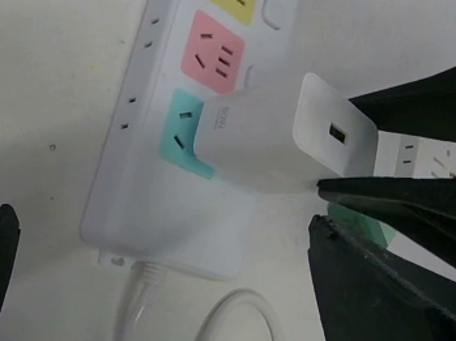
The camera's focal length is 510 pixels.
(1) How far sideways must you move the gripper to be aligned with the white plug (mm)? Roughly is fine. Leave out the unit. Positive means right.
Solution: 44
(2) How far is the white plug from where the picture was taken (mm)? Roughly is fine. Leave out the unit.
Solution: 183
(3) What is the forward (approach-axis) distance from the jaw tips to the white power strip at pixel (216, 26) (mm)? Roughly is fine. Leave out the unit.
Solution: 131
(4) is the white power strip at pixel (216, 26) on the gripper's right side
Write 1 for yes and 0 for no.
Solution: 1
